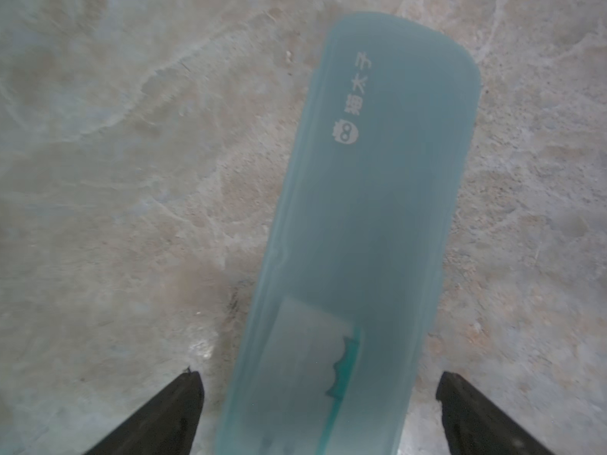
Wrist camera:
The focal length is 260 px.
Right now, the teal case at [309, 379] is 1 centimetre from the gripper tips.
